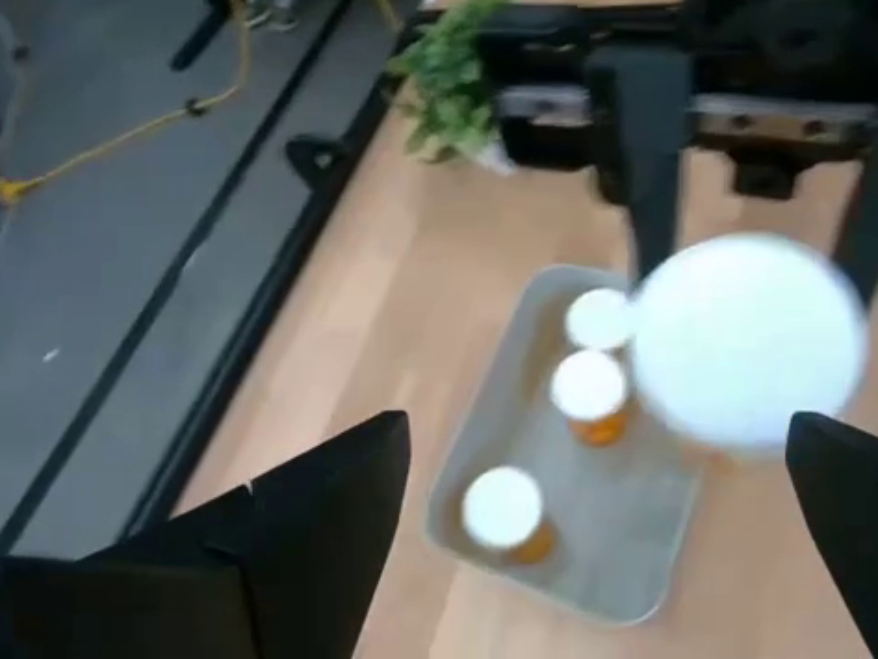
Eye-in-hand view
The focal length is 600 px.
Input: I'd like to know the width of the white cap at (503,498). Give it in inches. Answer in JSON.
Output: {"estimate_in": 1.9}
